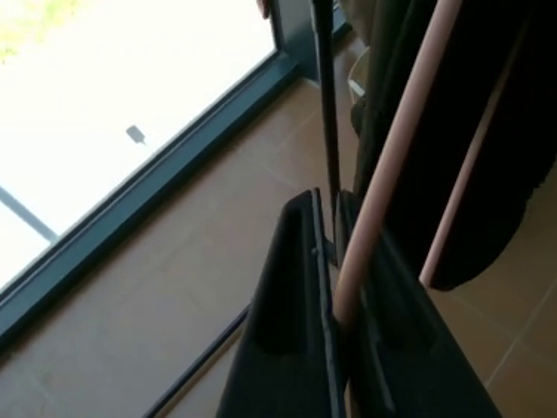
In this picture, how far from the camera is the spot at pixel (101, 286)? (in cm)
138.6 cm
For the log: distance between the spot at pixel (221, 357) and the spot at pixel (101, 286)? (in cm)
42.8 cm
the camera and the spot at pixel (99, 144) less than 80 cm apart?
no
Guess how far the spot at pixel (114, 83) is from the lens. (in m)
1.350 m
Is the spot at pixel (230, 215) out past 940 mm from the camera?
yes
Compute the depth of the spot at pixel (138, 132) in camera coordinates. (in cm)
149.0 cm
